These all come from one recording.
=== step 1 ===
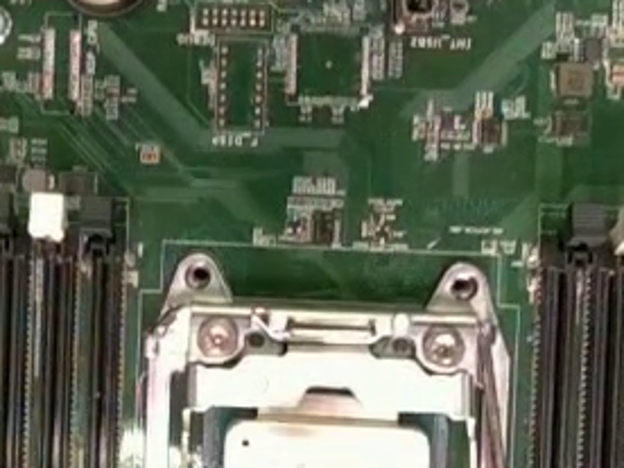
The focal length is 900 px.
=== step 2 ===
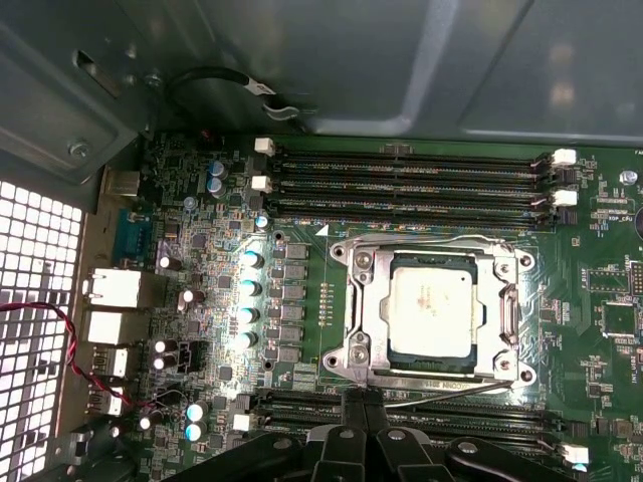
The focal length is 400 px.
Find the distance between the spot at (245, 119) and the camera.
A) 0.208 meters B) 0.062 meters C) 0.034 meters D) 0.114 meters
A)
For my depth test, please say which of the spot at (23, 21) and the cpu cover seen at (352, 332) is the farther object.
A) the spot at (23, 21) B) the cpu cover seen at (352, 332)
B)
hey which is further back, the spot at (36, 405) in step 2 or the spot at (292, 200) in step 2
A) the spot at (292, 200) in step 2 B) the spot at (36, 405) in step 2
A)
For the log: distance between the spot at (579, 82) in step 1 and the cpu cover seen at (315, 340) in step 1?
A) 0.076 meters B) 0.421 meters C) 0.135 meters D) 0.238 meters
A)
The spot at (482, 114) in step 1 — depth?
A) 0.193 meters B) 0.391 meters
A)
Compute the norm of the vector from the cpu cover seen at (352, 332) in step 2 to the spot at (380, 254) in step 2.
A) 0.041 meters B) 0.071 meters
A)
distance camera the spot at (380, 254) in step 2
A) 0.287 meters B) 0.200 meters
B)
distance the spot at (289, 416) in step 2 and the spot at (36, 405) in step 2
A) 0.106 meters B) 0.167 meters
A)
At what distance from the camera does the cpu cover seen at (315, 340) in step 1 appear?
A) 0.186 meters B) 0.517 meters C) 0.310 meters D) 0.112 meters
A)
